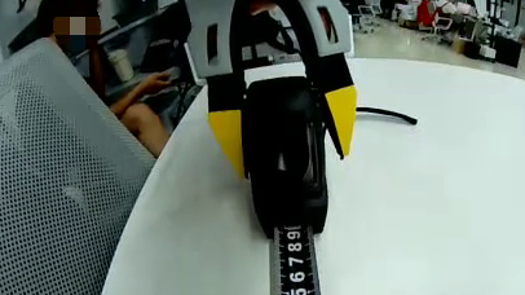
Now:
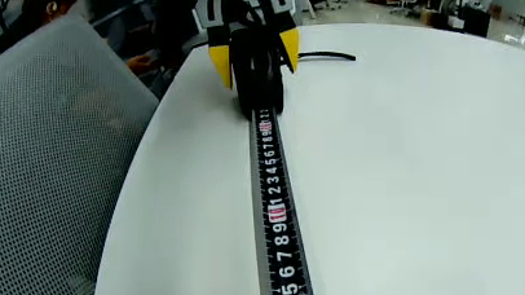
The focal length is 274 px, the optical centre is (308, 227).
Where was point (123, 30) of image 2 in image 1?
[145, 43]
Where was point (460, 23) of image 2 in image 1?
[492, 53]
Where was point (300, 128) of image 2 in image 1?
[349, 266]
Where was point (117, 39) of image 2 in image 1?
[137, 53]
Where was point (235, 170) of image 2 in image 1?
out of view
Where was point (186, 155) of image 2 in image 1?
[178, 289]
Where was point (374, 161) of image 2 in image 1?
out of view
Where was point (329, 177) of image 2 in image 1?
out of view
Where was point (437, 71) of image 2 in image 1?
[513, 145]
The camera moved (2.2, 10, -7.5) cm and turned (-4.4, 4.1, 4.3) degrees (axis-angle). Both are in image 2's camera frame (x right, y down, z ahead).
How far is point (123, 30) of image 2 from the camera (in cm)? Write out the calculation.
Match in image 1: (145, 43)
Lens distortion: too large to triangulate
Depth ≈ 75.8 cm
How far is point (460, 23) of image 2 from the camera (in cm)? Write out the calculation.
Match in image 1: (492, 53)
Lens distortion: too large to triangulate
Depth ≈ 284.3 cm
